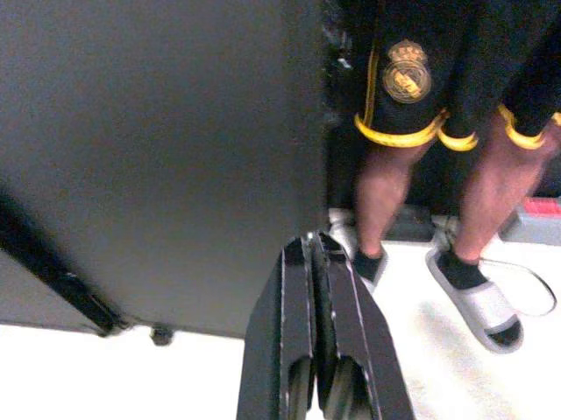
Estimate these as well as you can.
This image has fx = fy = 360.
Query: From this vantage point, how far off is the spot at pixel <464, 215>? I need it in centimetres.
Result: 79.0
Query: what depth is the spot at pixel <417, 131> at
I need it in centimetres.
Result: 49.6
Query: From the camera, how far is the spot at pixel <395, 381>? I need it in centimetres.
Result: 6.5
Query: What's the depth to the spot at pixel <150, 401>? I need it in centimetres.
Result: 79.0
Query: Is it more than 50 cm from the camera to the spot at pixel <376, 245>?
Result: yes
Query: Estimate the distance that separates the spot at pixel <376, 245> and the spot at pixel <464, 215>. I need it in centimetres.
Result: 20.0
